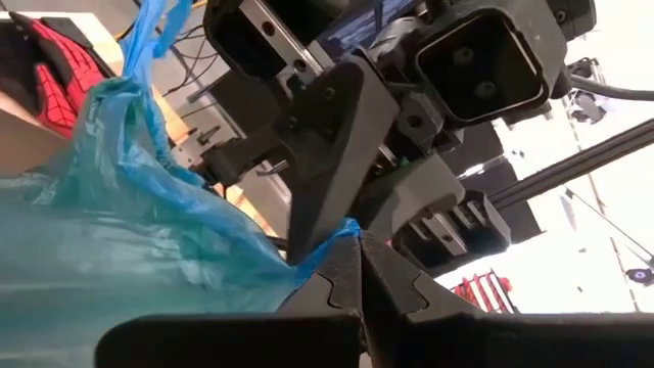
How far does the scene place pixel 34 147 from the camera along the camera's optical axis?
478mm

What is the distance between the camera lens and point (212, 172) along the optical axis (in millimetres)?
679

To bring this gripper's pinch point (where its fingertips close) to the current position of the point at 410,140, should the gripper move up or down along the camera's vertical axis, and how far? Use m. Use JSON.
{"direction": "up", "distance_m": 0.042}

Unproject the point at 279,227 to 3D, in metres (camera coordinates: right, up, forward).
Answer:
(-0.374, -0.301, 2.479)

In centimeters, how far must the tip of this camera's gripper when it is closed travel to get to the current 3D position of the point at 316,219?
1.8

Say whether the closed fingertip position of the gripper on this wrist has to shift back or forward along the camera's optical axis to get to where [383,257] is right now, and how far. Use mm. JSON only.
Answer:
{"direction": "back", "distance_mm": 28}

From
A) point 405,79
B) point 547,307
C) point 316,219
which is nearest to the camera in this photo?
point 316,219

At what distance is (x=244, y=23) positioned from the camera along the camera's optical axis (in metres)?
0.16

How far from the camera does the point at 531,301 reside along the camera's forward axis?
3530 mm

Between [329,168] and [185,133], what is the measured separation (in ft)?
2.50

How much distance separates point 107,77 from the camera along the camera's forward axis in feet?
2.12

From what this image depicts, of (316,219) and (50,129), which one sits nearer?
(316,219)

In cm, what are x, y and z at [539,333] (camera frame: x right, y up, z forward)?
(2.3, -1.6, 3.5)

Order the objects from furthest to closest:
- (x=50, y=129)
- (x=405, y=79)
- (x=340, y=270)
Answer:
(x=50, y=129), (x=405, y=79), (x=340, y=270)

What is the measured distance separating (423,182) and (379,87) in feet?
0.15

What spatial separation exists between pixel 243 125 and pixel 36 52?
194.1cm

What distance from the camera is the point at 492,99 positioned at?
152mm

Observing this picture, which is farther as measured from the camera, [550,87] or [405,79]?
[405,79]

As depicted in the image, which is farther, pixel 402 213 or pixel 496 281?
pixel 496 281

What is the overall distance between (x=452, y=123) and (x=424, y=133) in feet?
0.06

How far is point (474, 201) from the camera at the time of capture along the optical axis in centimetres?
18.1

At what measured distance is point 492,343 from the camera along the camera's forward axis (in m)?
0.04

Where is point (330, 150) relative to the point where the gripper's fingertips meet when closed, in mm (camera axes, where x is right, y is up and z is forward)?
(-10, 35, 36)

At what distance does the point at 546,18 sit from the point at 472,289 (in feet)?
13.34

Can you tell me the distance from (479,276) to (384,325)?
161.47 inches

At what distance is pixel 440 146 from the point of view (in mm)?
174

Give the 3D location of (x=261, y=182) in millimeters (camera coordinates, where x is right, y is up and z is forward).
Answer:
(-528, 36, 2560)
